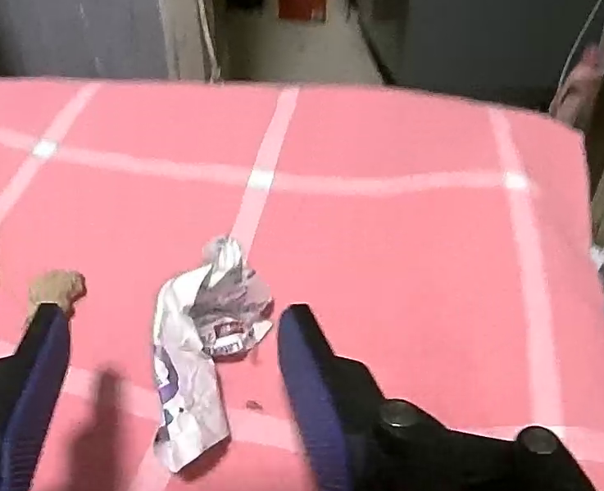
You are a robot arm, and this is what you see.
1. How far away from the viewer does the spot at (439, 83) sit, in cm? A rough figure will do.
102 cm
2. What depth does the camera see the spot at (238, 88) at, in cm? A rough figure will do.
25 cm
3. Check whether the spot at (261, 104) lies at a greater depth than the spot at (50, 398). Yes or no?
yes
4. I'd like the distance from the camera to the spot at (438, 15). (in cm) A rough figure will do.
89 cm
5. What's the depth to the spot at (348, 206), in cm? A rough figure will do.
19 cm
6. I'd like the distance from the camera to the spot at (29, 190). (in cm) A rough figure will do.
20 cm
